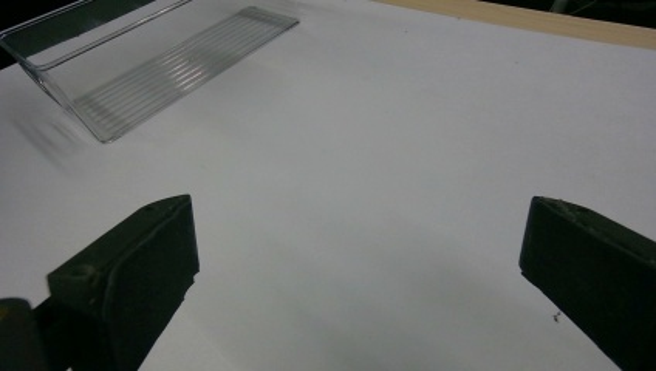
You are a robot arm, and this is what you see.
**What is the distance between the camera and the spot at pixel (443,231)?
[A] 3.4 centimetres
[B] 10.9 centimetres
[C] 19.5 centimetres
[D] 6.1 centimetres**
[C] 19.5 centimetres

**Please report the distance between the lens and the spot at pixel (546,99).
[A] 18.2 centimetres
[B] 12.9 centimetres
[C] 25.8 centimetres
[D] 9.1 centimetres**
[C] 25.8 centimetres

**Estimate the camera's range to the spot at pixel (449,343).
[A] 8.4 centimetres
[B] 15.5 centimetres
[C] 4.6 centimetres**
[B] 15.5 centimetres

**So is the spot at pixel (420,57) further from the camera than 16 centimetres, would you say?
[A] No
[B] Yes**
[B] Yes

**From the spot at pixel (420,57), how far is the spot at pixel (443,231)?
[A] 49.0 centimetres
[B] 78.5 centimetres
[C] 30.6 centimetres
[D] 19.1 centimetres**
[D] 19.1 centimetres

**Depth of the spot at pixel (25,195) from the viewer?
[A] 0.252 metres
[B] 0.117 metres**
[A] 0.252 metres

